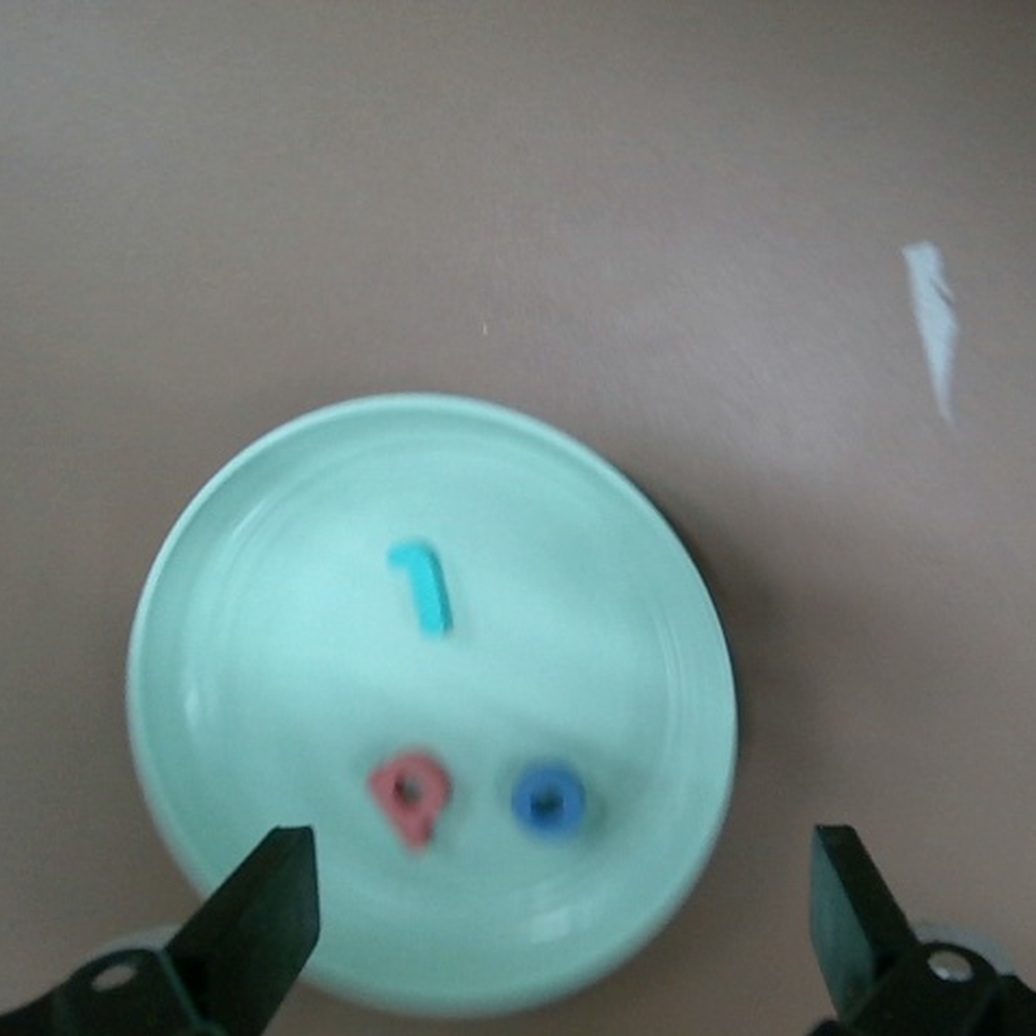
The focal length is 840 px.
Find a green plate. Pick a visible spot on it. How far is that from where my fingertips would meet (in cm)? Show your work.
Where the fingertips would meet: pixel (567, 843), depth ≈ 16.4 cm
Green plate: pixel (247, 626), depth ≈ 28.3 cm
Ahead = object depth − fingertip depth = 28.3 − 16.4 = 11.9 cm
Right of the fingertips ≈ -11.6 cm
Down from the fingertips ≈ -2.8 cm
Total distance = √(ahead² + right² + down²) = √(11.9² + (-11.6)² + (-2.8)²) = 16.9 cm
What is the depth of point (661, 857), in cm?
26.8
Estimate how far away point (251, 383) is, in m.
0.284
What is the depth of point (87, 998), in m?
0.099
